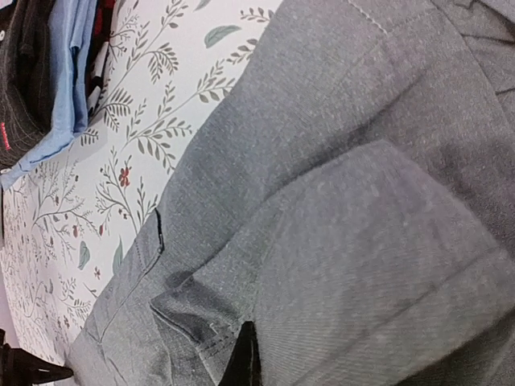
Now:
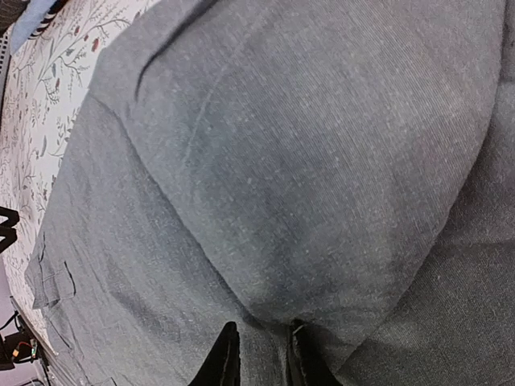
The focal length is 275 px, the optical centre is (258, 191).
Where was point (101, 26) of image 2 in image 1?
[76, 216]
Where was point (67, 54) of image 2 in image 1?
[54, 219]
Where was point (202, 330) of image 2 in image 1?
out of view
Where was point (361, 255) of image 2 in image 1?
out of view
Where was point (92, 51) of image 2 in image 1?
[74, 236]
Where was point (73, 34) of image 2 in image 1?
[55, 201]
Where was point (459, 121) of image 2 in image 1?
out of view
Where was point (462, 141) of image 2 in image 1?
out of view
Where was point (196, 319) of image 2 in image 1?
out of view
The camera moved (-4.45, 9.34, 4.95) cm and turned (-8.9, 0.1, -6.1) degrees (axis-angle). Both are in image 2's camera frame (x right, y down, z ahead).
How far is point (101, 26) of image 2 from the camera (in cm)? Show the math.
Match in image 1: (76, 216)
Lens distortion: too large to triangulate
Depth ≈ 15.2 cm
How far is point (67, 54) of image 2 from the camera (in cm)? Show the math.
Match in image 1: (54, 219)
Lens distortion: too large to triangulate
Depth ≈ 18.3 cm
